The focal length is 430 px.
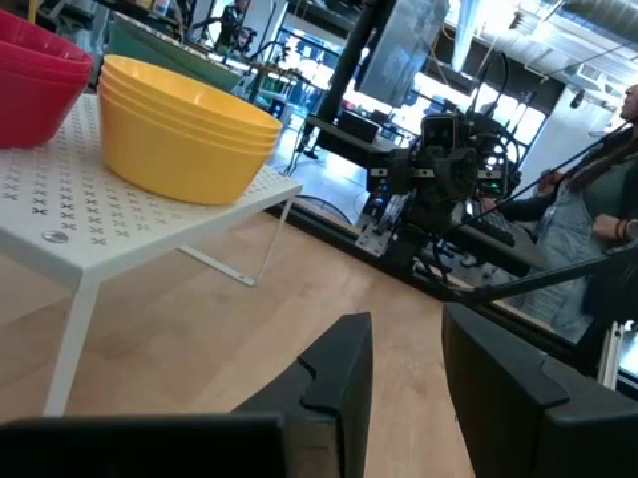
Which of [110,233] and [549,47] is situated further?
[549,47]

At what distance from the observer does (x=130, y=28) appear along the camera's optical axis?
36.6 centimetres

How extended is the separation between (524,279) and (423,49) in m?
1.007

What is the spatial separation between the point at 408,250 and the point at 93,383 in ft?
1.781

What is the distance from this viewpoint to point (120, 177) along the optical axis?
0.300 metres

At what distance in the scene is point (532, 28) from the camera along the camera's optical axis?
369.7 centimetres

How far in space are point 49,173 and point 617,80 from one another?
4.539 meters

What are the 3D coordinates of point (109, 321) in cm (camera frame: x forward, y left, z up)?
(37.6, 17.3, -7.0)

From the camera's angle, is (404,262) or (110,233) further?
(404,262)

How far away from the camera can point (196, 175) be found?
0.291m

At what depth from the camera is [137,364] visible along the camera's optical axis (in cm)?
34.6

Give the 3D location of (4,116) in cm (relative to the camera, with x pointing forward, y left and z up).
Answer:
(25.1, 16.9, 6.7)

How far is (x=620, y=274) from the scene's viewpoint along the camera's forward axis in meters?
0.680

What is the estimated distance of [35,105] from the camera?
10.13 inches

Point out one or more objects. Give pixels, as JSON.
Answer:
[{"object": "person", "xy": [625, 214]}]

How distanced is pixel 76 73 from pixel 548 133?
4.346m

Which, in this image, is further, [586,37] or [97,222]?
[586,37]

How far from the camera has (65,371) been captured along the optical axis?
218 mm
